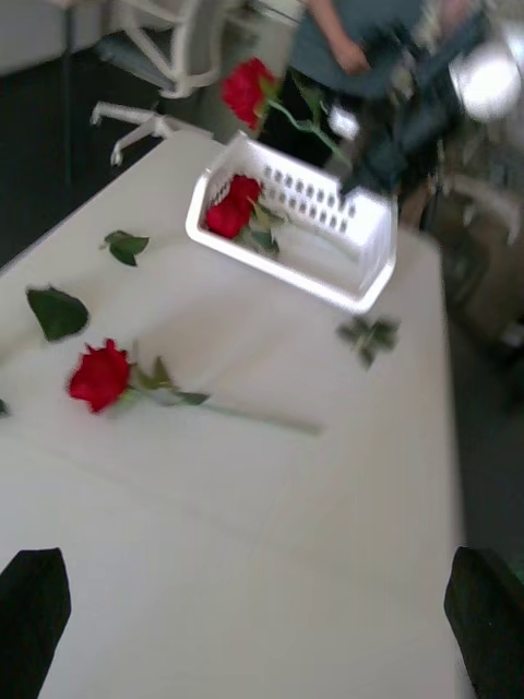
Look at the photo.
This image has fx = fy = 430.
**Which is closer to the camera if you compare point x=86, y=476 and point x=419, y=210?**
point x=86, y=476

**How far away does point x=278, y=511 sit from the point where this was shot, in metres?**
about 0.52 m

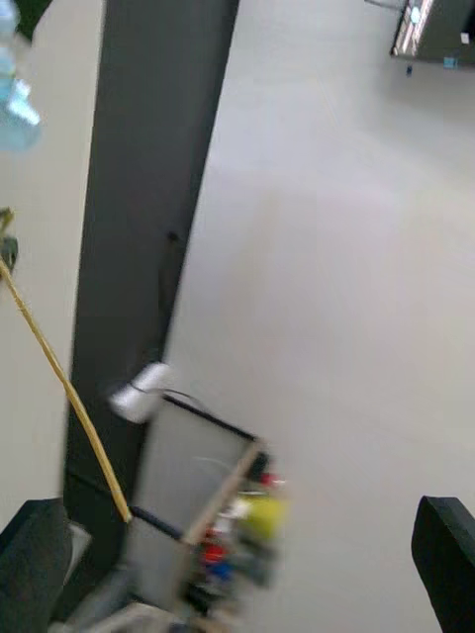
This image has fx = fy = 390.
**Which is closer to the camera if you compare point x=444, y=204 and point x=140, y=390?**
point x=444, y=204

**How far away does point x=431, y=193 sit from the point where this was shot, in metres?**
about 1.52 m

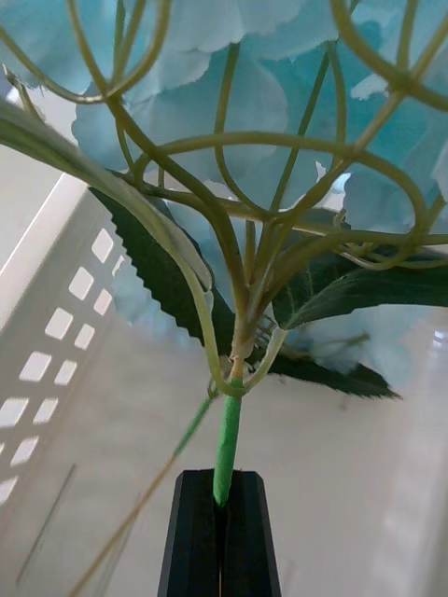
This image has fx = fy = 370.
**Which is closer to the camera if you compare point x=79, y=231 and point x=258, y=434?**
point x=79, y=231

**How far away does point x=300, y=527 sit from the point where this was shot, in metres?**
about 0.25 m

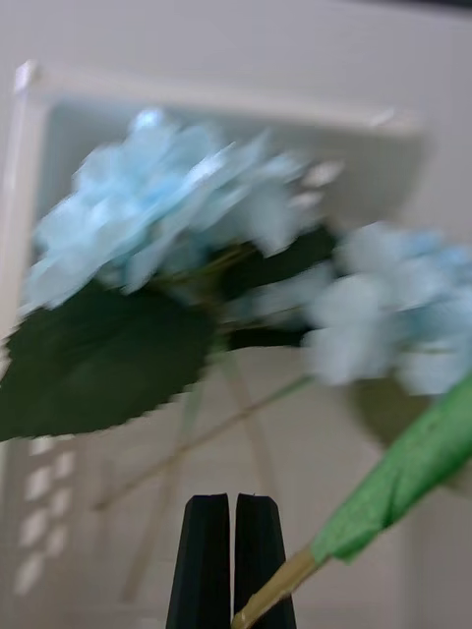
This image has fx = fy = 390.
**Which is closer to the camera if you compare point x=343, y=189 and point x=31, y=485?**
point x=31, y=485

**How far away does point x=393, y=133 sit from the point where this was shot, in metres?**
about 0.24 m

